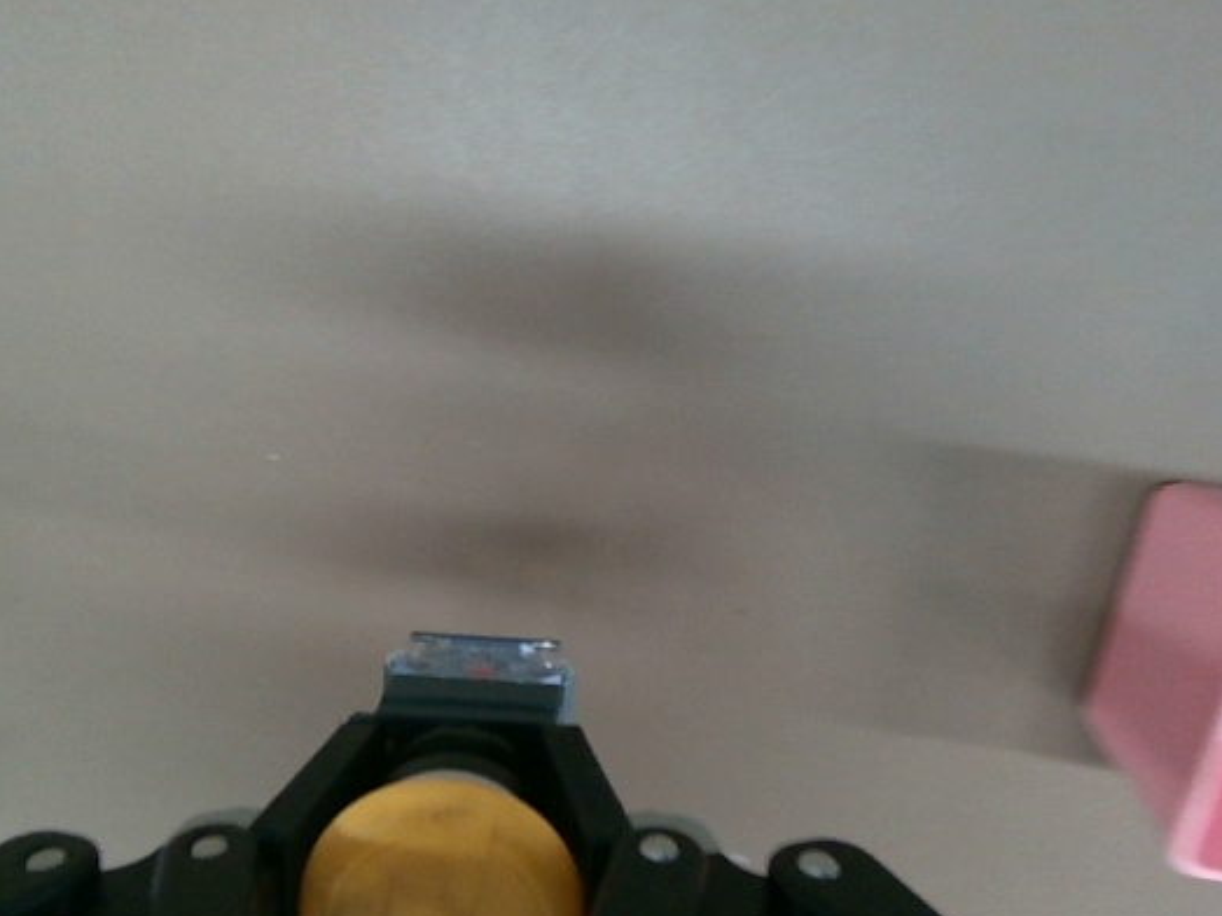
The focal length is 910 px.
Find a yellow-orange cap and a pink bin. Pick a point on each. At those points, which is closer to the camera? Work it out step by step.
Yellow-orange cap: pixel (440, 900), depth ≈ 11.5 cm
Pink bin: pixel (1195, 678), depth ≈ 26.8 cm
Depths: 11.5 < 26.8
Closer to the camera: yellow-orange cap
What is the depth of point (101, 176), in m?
0.300
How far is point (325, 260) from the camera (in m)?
0.302
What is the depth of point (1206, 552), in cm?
27.2
